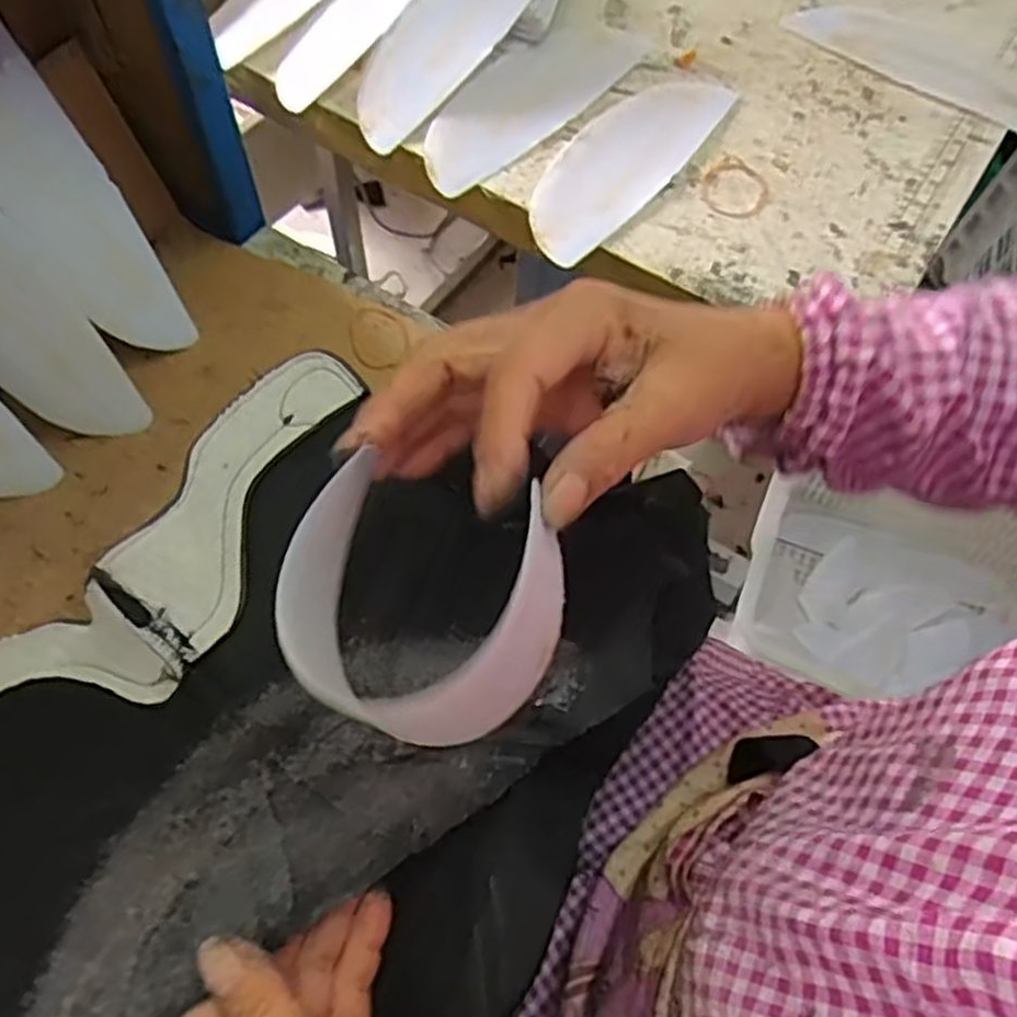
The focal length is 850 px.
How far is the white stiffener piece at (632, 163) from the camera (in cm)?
57.0
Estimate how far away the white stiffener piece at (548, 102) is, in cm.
59.8
